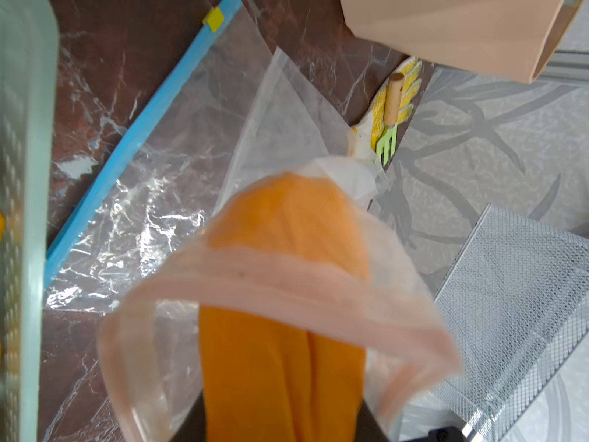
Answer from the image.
- Find the distance between the point at (97,220) and the camera. Report lengths in inches. A rough figure will do.
- approximately 7 in
- Which is nearer to the camera, would you say: the point at (288,53) or the point at (18,195)?
- the point at (18,195)
- How far is the point at (24,255) from where the picture was taken? Report lengths in inches. A rough figure will do.
- approximately 4 in
- If you measured from the camera, would the point at (3,84) or the point at (475,105) be closer?
- the point at (3,84)
- Guess how far the point at (495,159) is from the lens. Report lengths in inches. A rough figure will do.
- approximately 22 in
- Compute the norm of the vector from the point at (495,159) to the point at (288,53). Report lengths in inches. A rough figure will do.
- approximately 21 in
- Compute the norm of the vector from the point at (475,105) to the point at (97,220). Report lengths in inches. A rough figure will do.
- approximately 28 in
